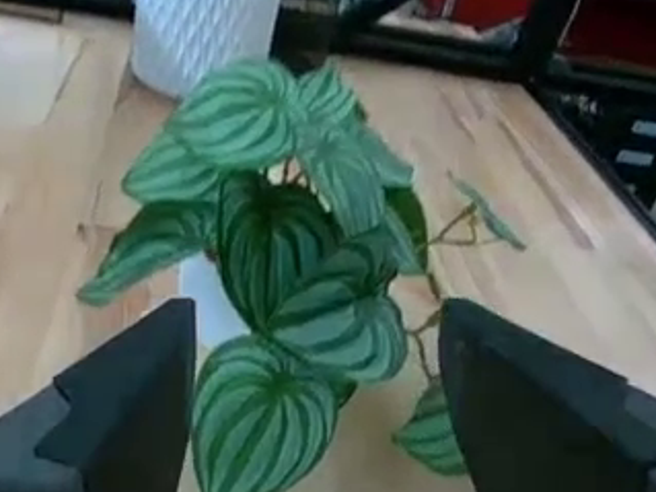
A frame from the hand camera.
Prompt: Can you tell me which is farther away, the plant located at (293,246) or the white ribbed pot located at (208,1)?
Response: the white ribbed pot

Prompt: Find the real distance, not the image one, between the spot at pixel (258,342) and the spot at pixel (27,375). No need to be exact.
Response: 13 centimetres

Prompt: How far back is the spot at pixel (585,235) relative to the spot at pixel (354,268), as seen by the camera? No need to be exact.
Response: 31 centimetres

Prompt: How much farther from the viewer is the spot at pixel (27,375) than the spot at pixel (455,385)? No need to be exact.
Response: 20 centimetres

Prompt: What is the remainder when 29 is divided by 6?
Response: The remainder is five.

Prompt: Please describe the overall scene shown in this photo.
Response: A plant with striped green leaves stands on a light wooden surface, between the two dark jaws of a gripper. A white container with a textured exterior is visible behind it. Black framing and some dark and red areas appear in the background.

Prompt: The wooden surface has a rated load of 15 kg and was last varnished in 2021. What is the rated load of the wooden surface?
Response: The rated load of the wooden surface is 15 kg.

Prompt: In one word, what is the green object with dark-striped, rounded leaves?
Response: Plant

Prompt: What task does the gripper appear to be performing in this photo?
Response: The gripper appears to be approaching a leafy plant, possibly in order to grasp it.

